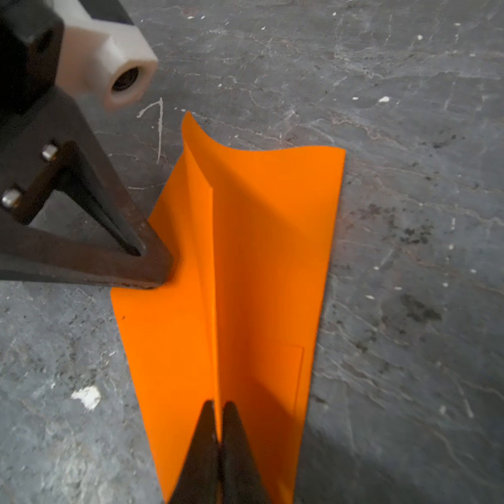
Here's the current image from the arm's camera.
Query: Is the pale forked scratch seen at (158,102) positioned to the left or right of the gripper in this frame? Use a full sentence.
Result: Horizontally, the pale forked scratch seen at (158,102) is offset from the gripper to the left.
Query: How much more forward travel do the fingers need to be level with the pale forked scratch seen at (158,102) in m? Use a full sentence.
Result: The approach depth from the fingertips to the pale forked scratch seen at (158,102) is about 0.180 metres.
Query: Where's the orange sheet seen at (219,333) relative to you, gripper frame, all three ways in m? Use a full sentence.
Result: The hand-frame displacement from the fingertips to the orange sheet seen at (219,333) is 0.001 metres to the right, 0.011 metres up and 0.025 metres forward.
